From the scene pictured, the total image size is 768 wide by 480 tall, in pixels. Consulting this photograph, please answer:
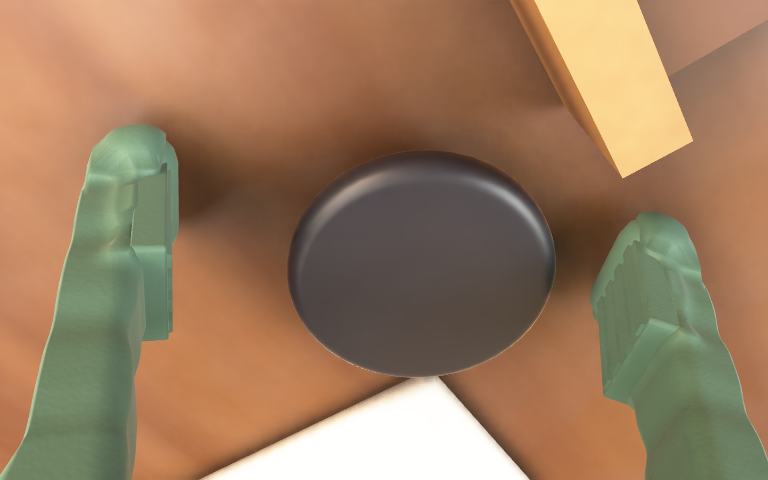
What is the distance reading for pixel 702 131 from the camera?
12.9 centimetres

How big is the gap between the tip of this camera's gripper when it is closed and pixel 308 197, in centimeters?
2.3

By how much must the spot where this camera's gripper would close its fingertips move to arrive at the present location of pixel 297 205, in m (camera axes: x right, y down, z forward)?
(-0.025, -0.004, 0.002)

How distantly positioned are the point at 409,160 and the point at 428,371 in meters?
0.055

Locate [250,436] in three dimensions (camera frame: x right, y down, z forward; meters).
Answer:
(-0.043, 0.064, 0.185)

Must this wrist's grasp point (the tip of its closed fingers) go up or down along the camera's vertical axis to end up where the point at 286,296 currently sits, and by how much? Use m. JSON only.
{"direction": "down", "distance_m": 0.020}

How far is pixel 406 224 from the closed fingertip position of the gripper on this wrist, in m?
0.020

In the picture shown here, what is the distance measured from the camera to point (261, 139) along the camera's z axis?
0.129m

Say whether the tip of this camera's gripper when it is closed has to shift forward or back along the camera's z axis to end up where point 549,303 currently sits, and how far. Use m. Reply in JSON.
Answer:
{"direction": "forward", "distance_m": 0.020}

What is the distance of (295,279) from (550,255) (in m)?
0.055

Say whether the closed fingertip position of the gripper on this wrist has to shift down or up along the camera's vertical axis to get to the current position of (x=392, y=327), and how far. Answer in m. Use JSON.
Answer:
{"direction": "down", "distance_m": 0.025}

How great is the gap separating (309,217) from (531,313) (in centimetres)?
5.5

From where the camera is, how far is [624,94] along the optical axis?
0.088 metres

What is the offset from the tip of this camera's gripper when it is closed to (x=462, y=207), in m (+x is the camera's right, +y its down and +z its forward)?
(0.012, -0.002, -0.022)

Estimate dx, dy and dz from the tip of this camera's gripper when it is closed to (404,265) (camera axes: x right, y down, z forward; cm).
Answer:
(0.0, 1.0, -1.4)

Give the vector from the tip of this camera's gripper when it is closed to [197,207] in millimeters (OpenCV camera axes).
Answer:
(-49, -3, 2)

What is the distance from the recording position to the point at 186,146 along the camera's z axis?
0.129 meters

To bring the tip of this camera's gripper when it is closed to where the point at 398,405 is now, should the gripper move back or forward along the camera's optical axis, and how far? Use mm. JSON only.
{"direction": "forward", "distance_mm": 31}

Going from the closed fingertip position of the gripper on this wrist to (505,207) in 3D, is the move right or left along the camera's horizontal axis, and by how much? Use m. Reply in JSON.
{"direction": "right", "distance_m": 0.020}

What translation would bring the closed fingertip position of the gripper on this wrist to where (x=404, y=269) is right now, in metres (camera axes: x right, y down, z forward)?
(0.000, 0.011, -0.014)
